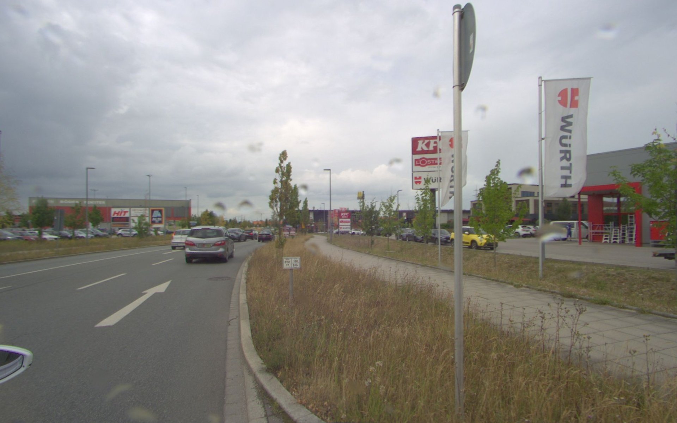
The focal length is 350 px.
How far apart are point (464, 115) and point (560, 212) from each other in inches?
2522

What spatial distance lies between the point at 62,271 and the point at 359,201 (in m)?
34.2

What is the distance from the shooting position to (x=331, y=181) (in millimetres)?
35254

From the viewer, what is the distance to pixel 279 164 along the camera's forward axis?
63.6 ft

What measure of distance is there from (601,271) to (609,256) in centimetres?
619

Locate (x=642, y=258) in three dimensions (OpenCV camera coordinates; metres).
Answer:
(15.39, 1.98, 17.56)

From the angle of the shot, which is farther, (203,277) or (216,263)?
(216,263)

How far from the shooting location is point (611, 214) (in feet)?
95.6

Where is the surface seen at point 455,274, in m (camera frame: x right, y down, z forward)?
(3.27, 1.51, 9.69)

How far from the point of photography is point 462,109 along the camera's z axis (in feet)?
8.52

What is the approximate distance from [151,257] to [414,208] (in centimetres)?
1539

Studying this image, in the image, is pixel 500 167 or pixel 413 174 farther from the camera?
pixel 413 174

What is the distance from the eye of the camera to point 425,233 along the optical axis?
22.0 meters

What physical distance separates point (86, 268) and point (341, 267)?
9321 mm

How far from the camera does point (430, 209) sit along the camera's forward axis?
22.8m

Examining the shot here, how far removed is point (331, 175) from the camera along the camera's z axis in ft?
116

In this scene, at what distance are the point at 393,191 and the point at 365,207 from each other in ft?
23.2

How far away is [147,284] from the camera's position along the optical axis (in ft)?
29.1

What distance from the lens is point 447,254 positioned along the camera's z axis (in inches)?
991

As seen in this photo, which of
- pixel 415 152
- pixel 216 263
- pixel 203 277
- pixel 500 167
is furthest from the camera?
pixel 415 152

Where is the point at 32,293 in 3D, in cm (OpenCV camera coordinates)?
(-684, 162, 774)

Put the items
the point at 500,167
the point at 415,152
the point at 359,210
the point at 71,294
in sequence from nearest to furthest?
the point at 71,294
the point at 500,167
the point at 359,210
the point at 415,152

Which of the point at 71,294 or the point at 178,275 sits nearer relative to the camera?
the point at 71,294
